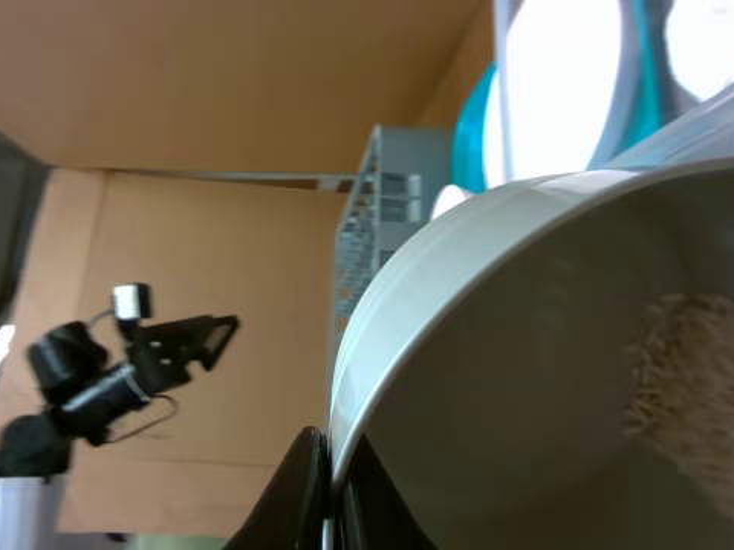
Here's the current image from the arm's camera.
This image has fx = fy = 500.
[request] How far does the camera sit from the point at (297,40)? Report lengths in m.
[reply] 0.647m
[request] Depth comparison between the point at (471,514) and the point at (101,521): which is farther?
[reply] the point at (101,521)
[request] Range to the point at (578,260)? Report lengths in m.
[reply] 0.134m
[request] distance camera the point at (665,326)
Report lengths in m.
[reply] 0.139m
[request] How far into the scene is the point at (396,28), counting from the camera? Report lengths in m.
[reply] 0.626m
[request] Checking: how far is the point at (187,420) from my camera right now? Report lengths in m.
[reply] 1.049m
